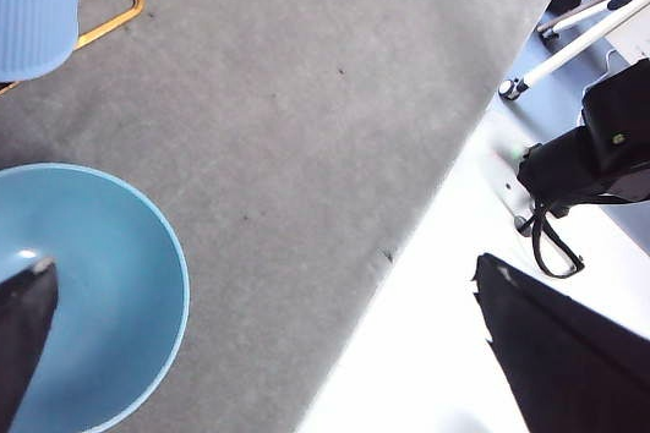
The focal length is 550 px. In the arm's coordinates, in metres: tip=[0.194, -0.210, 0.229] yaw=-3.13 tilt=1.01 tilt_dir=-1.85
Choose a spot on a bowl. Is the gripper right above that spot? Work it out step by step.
Bowl: at (118, 325)
Going straight down, the gripper lands at: (124, 393)
Error right in the picture ≈ -0.003 m
Error up in the picture ≈ 0.036 m
Picture right, in the arm's axes = (cos(yaw), sin(yaw)) = (cos(-3.13), sin(-3.13)) = (-1.000, -0.012)
Picture up, in the arm's axes = (-sin(yaw), cos(yaw)) = (0.012, -1.000)
Move = error right × picture right + error up × picture up = -0.003 × (-1.000, -0.012) + 0.036 × (0.012, -1.000) = (0.003, -0.036) m
Target = tip + move = (0.194, -0.210) + (0.003, -0.036) = (0.197, -0.246) m
Distance to move = √(0.003² + (-0.036)²) = 0.036 m
Lined up (within 0.02 m)? 0.036 ≥ 0.02, so no
